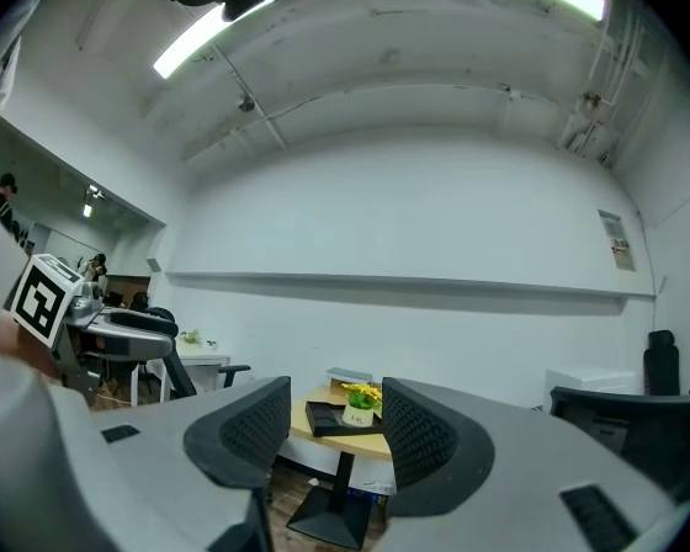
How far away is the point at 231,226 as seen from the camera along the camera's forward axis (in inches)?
66.56

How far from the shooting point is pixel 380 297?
49.29 inches

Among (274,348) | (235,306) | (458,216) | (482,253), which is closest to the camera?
(482,253)

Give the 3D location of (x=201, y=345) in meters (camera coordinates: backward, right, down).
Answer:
(-1.390, -1.340, 0.645)

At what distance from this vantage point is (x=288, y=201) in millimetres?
1572

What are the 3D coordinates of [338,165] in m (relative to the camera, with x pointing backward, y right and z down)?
(-1.573, -0.053, -1.012)

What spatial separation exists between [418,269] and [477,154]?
1243 millimetres

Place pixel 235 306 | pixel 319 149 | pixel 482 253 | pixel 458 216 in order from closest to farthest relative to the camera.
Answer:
pixel 482 253
pixel 458 216
pixel 235 306
pixel 319 149

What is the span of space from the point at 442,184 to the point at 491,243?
564 mm

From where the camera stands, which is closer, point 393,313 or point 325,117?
point 393,313

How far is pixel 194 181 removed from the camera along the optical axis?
224.3cm

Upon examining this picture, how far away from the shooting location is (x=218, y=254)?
1.607 metres

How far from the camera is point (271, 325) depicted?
54.45 inches

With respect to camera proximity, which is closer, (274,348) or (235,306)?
(274,348)

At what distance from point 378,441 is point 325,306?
924 millimetres

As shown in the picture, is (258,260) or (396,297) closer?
(396,297)

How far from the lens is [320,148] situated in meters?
1.739

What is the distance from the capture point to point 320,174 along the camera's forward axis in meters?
1.588

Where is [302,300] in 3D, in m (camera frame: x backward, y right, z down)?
(-1.387, -0.325, 0.183)

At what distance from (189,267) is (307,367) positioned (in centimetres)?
173.0

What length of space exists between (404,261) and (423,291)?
25.0cm

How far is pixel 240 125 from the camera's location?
5.263 feet

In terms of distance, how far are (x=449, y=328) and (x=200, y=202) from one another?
3.192 metres
